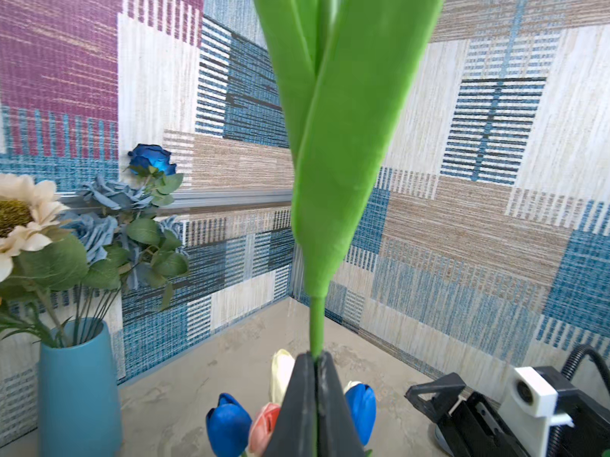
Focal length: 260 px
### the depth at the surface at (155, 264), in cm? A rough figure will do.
39 centimetres

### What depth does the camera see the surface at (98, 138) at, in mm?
443 millimetres

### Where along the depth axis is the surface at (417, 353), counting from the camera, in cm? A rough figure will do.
77 centimetres

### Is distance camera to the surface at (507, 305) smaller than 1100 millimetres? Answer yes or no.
Yes

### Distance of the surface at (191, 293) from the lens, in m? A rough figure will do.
0.68 metres

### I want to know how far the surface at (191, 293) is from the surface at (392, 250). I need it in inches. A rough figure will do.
23 inches

